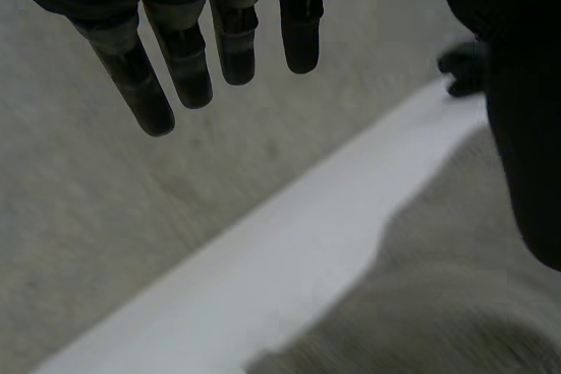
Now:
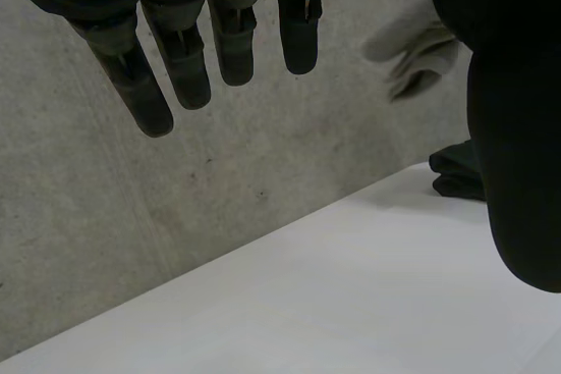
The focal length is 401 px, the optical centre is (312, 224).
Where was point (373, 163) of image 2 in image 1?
[381, 93]
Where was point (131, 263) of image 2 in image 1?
[154, 240]
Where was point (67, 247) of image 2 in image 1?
[87, 234]
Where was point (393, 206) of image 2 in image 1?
[410, 125]
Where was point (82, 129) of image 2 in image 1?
[72, 113]
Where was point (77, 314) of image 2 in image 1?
[113, 300]
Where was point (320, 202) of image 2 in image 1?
[333, 144]
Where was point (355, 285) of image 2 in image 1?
[382, 200]
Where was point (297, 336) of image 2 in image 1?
[328, 259]
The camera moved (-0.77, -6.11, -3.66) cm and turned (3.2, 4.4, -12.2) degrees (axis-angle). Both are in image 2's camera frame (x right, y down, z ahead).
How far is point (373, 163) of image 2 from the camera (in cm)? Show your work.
Match in image 1: (381, 93)
Lens distortion: small
Corrected for the turn = (381, 93) rotated by (-3.2, -4.4, 12.2) degrees = (372, 132)
Parallax in y = 132 - 163 = -31 px
Pixels from centre = 132 - 224 = -92 px
Depth = (focal length * move down - pixels from centre * move ahead) / parallax = (401 * (-6.11) - (-92) * (-3.66)) / (-31) = (-2450.11 - 336.72) / (-31) = -2786.83 / (-31) = 89.9 cm
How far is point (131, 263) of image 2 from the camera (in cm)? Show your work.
Match in image 1: (154, 240)
Lens distortion: small
Corrected for the turn = (154, 240) rotated by (-3.2, -4.4, 12.2) degrees = (115, 225)
Parallax in y = 225 - 263 = -38 px
Pixels from centre = 225 - 224 = 1 px
Depth = (focal length * move down - pixels from centre * move ahead) / parallax = (401 * (-6.11) - 1 * (-3.66)) / (-38) = (-2450.11 - (-3.66)) / (-38) = -2446.45 / (-38) = 64.4 cm
